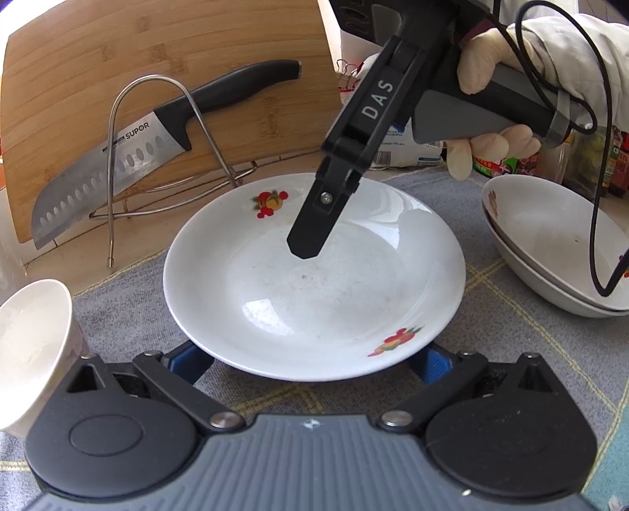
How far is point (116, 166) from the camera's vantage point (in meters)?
0.201

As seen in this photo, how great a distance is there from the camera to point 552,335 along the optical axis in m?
0.145

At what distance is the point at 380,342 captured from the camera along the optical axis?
0.138 metres

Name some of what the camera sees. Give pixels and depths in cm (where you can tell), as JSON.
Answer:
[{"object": "wire rack", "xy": [111, 157]}, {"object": "bamboo cutting board", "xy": [157, 59], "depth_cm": 18.8}, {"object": "white plate", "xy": [314, 298], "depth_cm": 17.4}]

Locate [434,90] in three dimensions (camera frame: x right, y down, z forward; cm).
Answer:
(7.4, -10.4, 14.3)

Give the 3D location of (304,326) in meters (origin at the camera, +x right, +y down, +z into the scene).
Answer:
(-0.003, 0.035, 0.160)

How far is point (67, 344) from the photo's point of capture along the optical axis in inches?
4.06

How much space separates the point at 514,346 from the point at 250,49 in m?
0.319

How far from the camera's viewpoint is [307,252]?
0.156 meters

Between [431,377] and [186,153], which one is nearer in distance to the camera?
[431,377]

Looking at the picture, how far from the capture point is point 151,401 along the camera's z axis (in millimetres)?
62

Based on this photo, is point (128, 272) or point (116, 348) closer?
point (116, 348)

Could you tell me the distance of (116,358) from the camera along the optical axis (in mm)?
154

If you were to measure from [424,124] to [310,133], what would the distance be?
0.130 metres

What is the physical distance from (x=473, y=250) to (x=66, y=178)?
0.358m

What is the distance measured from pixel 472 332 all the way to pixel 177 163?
0.855 ft

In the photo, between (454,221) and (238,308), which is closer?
(238,308)

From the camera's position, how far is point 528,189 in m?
0.235
